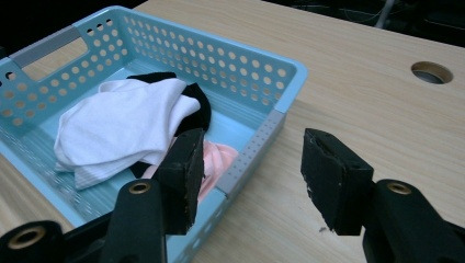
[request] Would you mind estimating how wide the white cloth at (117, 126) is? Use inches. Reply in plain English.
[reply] Around 6.4 inches, I'd say.
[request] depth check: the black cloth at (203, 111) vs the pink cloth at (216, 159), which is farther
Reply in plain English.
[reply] The black cloth, by depth.
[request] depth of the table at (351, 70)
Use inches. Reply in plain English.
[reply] 13.3 inches from the camera.
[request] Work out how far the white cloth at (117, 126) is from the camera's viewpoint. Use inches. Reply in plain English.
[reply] Depth: 9.6 inches.
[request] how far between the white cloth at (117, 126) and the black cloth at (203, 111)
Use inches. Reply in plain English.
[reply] approx 3.6 inches
